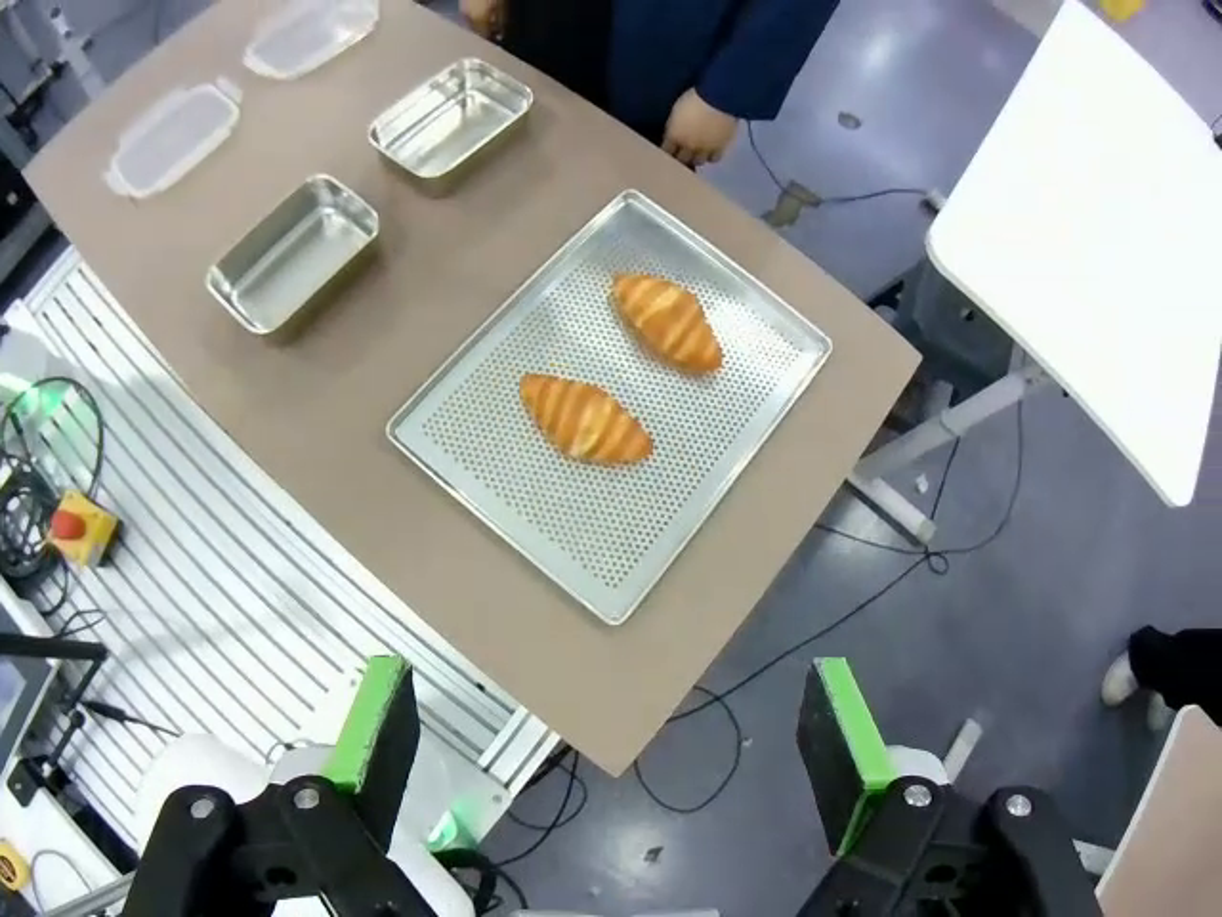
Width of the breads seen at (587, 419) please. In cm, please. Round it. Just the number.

8

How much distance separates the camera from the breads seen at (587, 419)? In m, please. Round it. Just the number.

0.66

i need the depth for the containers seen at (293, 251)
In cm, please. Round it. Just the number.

71

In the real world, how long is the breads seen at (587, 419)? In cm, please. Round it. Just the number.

13

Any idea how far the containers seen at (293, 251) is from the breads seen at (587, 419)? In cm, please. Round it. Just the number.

40

